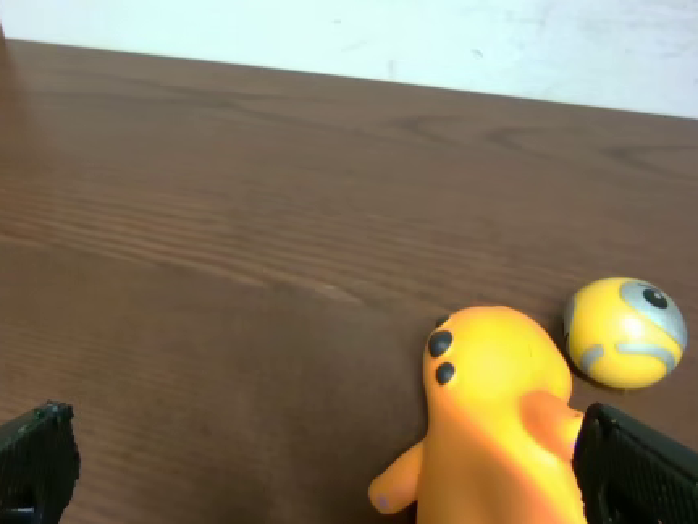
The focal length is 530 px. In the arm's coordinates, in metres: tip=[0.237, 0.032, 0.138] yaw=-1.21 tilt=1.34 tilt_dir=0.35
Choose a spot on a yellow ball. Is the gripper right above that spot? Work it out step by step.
Yellow ball: pixel (622, 317)
Spot straight below the gripper: below the image
Offset right in the image: about 0.153 m
Offset up in the image: about 0.124 m
Image right, in the arm's axes = (cos(yaw), sin(yaw)) = (cos(-1.21), sin(-1.21)) = (0.353, -0.936)
Image up, in the arm's axes = (-sin(yaw), cos(yaw)) = (0.936, 0.353)
Move = offset right * image right + offset up * image up = 0.153 * (0.353, -0.936) + 0.124 * (0.936, 0.353) = (0.170, -0.099) m
Goal = tip + move = (0.237, 0.032) + (0.170, -0.099) = (0.407, -0.067) m
Length of the move = sqrt(0.170^2 + (-0.099)^2) = 0.197 m
Lined up (within 0.02 m)? 0.197 >= 0.02, so no
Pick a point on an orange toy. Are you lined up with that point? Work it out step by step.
Orange toy: pixel (485, 473)
Spot straight below the gripper: below the image
Offset right in the image: about 0.064 m
Offset up in the image: about 0.042 m
Image right, in the arm's axes = (cos(yaw), sin(yaw)) = (cos(-1.21), sin(-1.21)) = (0.353, -0.936)
Image up, in the arm's axes = (-sin(yaw), cos(yaw)) = (0.936, 0.353)
Move = offset right * image right + offset up * image up = 0.064 * (0.353, -0.936) + 0.042 * (0.936, 0.353) = (0.062, -0.045) m
Goal = tip + move = (0.237, 0.032) + (0.062, -0.045) = (0.299, -0.013) m
Length of the move = sqrt(0.062^2 + (-0.045)^2) = 0.077 m
Lined up (within 0.02 m)? 0.077 >= 0.02, so no
